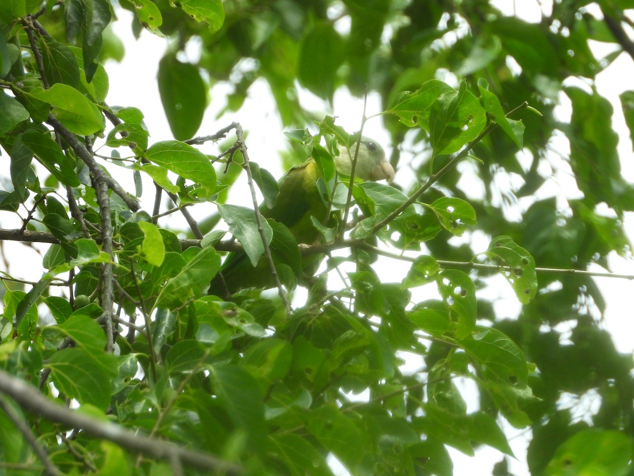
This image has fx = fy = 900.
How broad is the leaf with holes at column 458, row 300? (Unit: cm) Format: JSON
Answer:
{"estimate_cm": 2.3}
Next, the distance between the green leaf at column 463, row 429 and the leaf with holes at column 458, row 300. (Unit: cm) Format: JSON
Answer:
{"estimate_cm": 11.8}
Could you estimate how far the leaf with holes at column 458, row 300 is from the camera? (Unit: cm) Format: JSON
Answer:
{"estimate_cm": 65.2}
